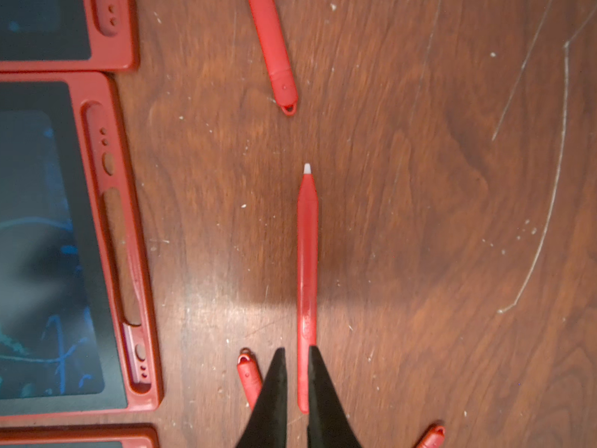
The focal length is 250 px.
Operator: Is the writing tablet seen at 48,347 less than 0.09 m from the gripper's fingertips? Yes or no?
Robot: No
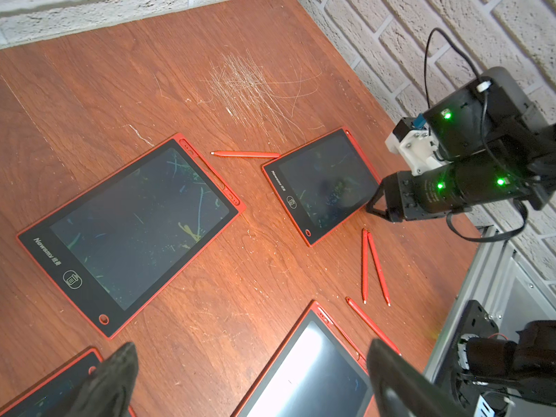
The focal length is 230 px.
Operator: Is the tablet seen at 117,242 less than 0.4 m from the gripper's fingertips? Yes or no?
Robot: Yes
